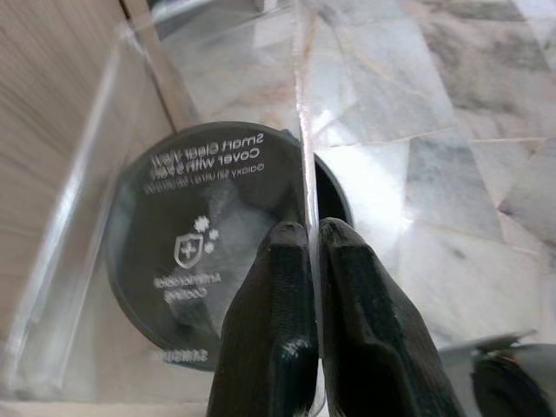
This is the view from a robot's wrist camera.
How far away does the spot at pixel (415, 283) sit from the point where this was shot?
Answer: around 73.7 cm
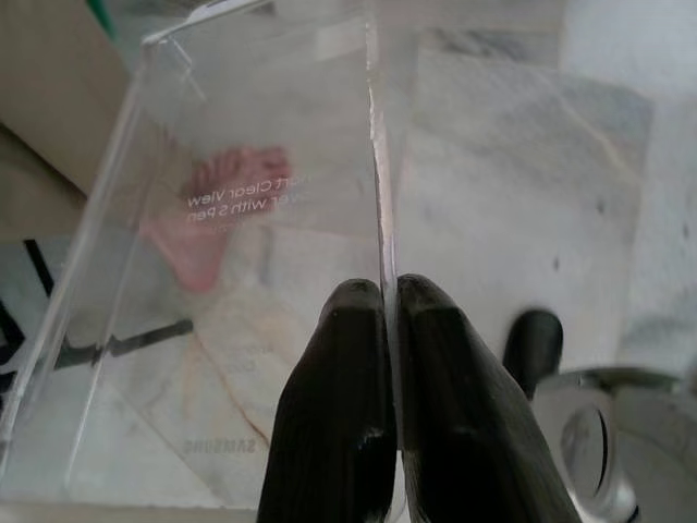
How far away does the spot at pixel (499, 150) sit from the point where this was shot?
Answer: around 63.5 cm
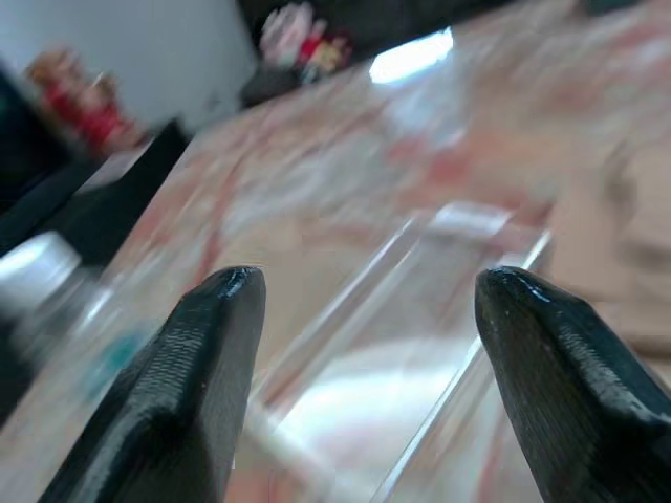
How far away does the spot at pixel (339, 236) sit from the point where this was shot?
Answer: around 36.4 cm
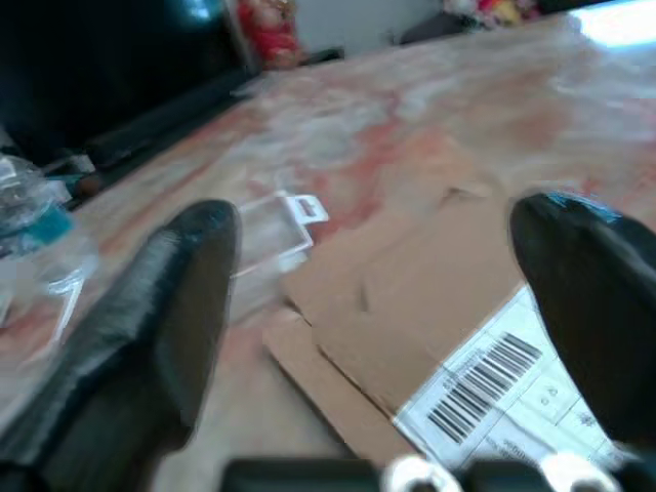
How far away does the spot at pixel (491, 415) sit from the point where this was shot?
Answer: around 14.8 cm
